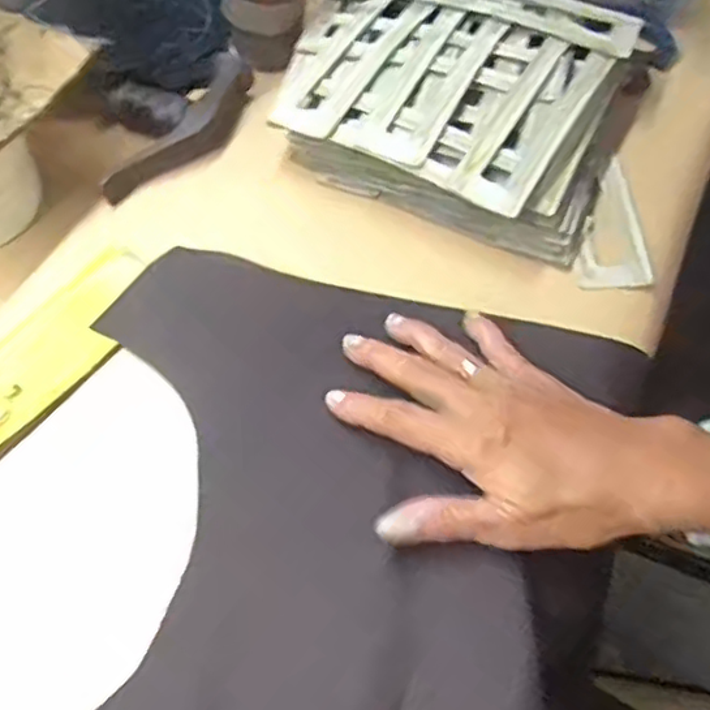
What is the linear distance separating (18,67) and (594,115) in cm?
31.7

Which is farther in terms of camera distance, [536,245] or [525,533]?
[536,245]

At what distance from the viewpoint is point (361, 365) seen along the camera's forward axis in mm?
383

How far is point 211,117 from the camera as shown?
456 mm

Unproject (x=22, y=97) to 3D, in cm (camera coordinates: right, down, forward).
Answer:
(-17.1, -13.3, 38.2)

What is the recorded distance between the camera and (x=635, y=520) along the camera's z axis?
31.4cm

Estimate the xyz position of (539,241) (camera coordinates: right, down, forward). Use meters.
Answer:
(0.102, -0.063, 0.424)

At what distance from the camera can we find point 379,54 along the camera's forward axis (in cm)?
45.5

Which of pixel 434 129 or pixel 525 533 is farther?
pixel 434 129

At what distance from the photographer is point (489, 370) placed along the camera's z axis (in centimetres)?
36.7

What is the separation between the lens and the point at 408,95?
43.6cm

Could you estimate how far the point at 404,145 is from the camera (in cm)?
41.9

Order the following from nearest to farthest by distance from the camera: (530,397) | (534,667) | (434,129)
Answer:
(534,667), (530,397), (434,129)

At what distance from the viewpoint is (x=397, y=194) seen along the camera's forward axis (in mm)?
446

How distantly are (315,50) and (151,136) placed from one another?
114 millimetres

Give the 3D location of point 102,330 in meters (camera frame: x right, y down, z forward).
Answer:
(-0.131, -0.013, 0.388)

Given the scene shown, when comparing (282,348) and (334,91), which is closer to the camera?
(282,348)

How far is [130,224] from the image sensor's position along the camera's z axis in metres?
0.441

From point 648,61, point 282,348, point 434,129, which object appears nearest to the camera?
point 282,348

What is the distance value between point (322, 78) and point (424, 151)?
84 mm

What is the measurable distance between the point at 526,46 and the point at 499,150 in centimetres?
8.9

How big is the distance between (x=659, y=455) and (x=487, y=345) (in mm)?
101

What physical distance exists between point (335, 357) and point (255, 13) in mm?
231
